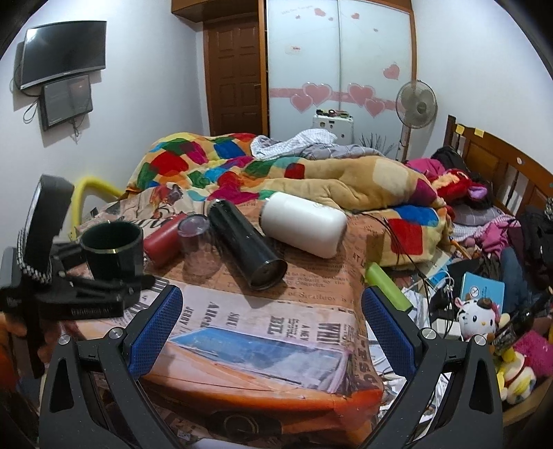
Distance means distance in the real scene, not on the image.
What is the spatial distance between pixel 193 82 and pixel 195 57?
0.410 meters

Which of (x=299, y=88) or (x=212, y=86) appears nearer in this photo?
(x=299, y=88)

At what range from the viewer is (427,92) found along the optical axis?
1085mm

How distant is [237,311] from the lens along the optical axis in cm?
29.1

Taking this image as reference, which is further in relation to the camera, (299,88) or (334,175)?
(299,88)

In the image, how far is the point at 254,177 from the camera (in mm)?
840

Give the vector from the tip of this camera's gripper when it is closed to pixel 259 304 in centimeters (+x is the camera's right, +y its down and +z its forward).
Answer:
(-1.6, 7.4, 16.9)

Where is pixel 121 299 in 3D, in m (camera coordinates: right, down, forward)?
(-0.121, 0.059, 0.138)

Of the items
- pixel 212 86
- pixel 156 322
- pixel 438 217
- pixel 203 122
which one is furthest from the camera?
pixel 203 122

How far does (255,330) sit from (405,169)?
68.6 centimetres

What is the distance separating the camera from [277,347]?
0.804 ft

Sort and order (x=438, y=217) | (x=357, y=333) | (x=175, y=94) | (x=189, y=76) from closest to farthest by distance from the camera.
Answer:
1. (x=357, y=333)
2. (x=438, y=217)
3. (x=175, y=94)
4. (x=189, y=76)

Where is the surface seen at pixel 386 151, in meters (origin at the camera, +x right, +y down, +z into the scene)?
(1.233, -0.812, 1.912)

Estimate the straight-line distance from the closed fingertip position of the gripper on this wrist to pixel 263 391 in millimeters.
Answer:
172

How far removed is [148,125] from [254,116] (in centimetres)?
142.7

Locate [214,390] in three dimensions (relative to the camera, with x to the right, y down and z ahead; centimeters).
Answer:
(-6.7, 19.8, 19.8)

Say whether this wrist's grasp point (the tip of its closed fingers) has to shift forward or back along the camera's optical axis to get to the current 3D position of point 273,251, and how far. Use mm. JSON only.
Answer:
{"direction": "forward", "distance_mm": 173}

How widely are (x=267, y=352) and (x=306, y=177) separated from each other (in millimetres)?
665

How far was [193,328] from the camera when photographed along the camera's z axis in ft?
0.878

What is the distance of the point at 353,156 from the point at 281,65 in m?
1.614

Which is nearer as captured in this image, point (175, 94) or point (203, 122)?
point (175, 94)

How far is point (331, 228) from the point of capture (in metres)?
0.312

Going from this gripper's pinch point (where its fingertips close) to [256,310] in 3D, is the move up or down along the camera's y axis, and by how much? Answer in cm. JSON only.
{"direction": "down", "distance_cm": 8.1}

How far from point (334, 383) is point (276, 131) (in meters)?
2.241

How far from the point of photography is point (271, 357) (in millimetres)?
235

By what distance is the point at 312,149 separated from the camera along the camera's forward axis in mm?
842

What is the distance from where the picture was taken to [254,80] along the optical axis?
7.445 ft
